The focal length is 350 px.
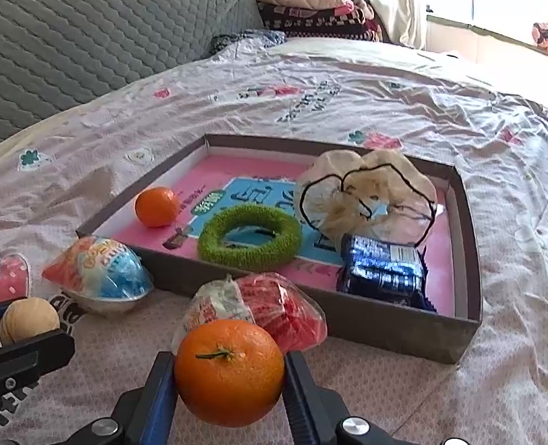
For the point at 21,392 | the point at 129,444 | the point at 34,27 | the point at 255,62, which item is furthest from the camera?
the point at 255,62

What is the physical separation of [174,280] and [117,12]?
103.3 centimetres

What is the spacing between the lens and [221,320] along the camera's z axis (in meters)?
0.112

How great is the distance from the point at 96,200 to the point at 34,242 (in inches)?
3.67

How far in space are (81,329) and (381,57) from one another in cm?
128.8

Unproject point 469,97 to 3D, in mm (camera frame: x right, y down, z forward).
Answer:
(469, -311, 692)

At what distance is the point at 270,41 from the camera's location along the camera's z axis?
4.558 ft

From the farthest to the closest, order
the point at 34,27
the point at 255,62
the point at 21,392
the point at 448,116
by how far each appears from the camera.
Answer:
1. the point at 255,62
2. the point at 34,27
3. the point at 448,116
4. the point at 21,392

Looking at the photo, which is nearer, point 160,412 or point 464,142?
point 160,412

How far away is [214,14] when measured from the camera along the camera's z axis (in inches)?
51.64

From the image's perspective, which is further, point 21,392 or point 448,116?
point 448,116

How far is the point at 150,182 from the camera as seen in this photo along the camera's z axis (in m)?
0.344

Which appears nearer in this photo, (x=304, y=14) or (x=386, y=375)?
(x=386, y=375)

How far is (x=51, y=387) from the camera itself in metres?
0.169

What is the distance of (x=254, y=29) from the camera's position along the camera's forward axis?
1683mm

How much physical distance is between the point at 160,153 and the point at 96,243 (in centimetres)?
25.7

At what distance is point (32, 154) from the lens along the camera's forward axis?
1.593 ft

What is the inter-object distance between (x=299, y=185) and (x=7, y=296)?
0.262 meters

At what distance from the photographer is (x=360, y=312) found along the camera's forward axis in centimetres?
18.7

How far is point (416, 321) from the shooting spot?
17.5cm

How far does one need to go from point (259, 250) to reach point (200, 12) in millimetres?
1369

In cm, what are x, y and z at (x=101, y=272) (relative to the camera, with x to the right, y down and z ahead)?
(-10.8, 3.0, 19.7)

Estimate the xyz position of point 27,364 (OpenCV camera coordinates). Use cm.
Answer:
(-9.8, 5.4, 10.4)
